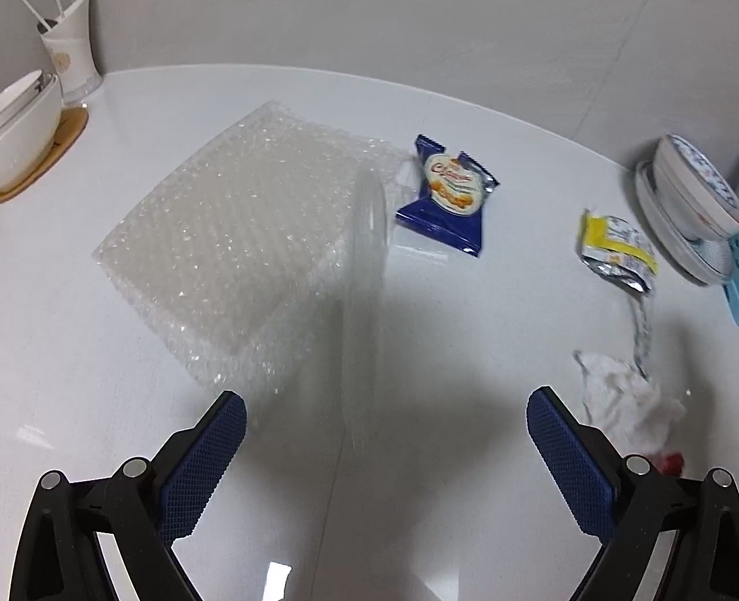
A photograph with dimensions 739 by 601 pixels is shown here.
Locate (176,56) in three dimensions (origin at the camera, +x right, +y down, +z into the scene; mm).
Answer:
(-289, -356, 364)

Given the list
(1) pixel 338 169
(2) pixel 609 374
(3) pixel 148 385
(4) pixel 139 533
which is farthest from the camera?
(1) pixel 338 169

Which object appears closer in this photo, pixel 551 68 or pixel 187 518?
pixel 187 518

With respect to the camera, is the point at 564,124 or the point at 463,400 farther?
the point at 564,124

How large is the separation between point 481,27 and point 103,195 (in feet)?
1.387

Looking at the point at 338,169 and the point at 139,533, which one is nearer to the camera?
the point at 139,533

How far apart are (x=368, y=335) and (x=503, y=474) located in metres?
0.120

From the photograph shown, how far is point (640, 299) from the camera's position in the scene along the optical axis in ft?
0.849

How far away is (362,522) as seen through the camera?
16.1 centimetres

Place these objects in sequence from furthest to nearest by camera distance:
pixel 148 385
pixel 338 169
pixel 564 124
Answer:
pixel 564 124
pixel 338 169
pixel 148 385

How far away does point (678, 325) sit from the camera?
0.825 feet

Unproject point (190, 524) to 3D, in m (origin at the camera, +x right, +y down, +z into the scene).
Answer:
(-0.044, 0.054, 0.064)

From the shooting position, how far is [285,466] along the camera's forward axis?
0.172 m

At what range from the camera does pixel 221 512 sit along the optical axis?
0.154 m

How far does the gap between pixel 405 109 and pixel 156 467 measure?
15.24 inches

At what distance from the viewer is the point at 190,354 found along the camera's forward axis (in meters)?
0.195

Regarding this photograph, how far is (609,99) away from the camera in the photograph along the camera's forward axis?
11.82 inches

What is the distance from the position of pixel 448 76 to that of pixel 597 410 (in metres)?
0.383

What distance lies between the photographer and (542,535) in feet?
0.527

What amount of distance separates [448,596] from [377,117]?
0.406 meters

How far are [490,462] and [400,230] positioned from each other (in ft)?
0.568

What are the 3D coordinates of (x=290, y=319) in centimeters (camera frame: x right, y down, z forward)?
(-4.9, 1.1, 21.4)

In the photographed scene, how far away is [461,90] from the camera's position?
0.361 metres
